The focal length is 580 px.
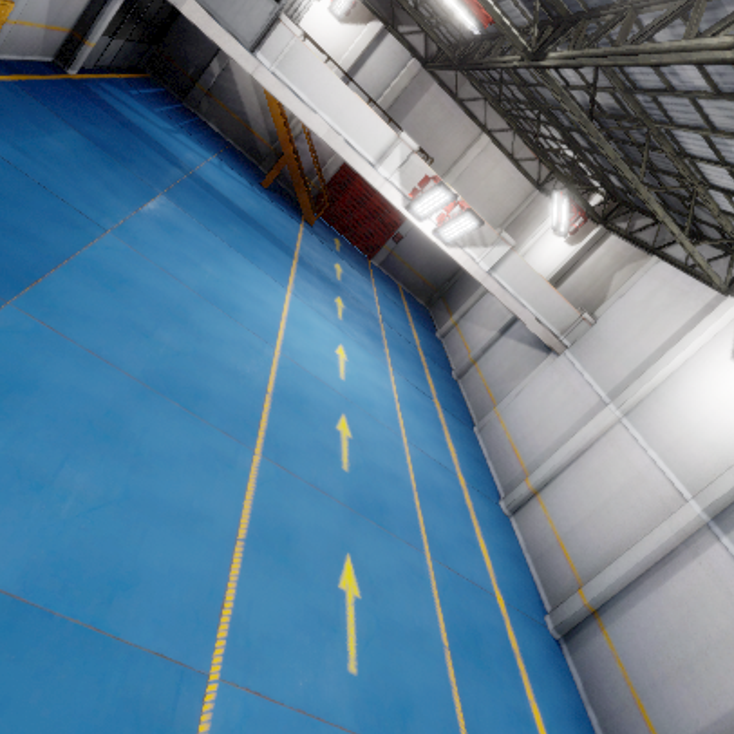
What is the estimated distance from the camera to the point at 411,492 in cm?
1255

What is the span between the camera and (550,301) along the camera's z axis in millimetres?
17226

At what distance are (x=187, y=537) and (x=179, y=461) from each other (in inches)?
50.7

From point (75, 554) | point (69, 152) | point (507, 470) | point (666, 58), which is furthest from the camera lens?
point (507, 470)

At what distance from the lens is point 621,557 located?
11.7 m

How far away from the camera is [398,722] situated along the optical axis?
7.35 meters

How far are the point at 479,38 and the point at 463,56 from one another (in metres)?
0.70

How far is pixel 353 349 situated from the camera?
1696cm

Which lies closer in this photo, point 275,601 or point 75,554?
point 75,554

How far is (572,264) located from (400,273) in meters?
10.2

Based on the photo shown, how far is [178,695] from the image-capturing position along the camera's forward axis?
5768 mm

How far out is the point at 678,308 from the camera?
14920 mm

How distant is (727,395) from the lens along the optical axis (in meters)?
12.1

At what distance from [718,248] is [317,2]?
1866 cm

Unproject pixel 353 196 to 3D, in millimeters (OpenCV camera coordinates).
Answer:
(-509, -8030, 27472)

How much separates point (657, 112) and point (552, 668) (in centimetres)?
1148

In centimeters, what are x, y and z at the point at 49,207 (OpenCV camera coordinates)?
(-568, -290, 1115)

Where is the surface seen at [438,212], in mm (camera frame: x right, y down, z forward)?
(2038, -4263, 15884)

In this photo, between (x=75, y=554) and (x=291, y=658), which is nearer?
(x=75, y=554)

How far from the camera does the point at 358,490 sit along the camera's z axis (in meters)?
11.1

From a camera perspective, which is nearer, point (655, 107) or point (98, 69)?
point (655, 107)

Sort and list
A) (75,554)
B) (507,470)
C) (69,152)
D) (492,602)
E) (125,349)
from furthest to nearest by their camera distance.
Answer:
(507,470) → (69,152) → (492,602) → (125,349) → (75,554)

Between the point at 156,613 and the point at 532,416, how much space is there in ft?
43.6
